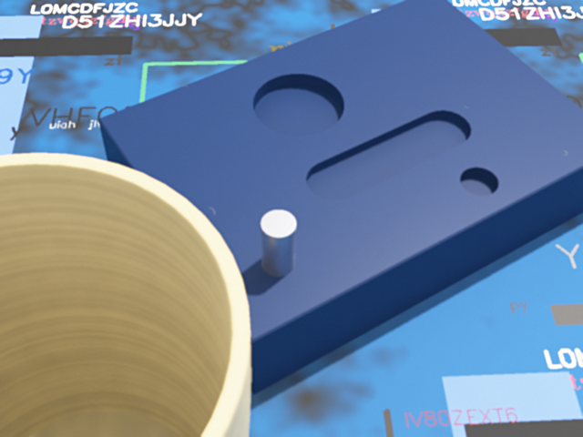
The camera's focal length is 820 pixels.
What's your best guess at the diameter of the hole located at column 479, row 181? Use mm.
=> roughly 11 millimeters
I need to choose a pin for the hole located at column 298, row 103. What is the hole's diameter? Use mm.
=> roughly 29 millimeters
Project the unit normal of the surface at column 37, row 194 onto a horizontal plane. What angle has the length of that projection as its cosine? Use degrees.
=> roughly 1°
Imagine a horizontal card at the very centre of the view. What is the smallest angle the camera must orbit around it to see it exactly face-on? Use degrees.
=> roughly 40°
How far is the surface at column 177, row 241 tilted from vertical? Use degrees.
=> roughly 1°
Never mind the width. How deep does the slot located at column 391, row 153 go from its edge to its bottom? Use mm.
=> roughly 4 millimeters
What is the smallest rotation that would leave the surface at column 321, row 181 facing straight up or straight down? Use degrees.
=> roughly 0°
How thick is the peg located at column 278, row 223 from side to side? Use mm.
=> roughly 9 millimeters
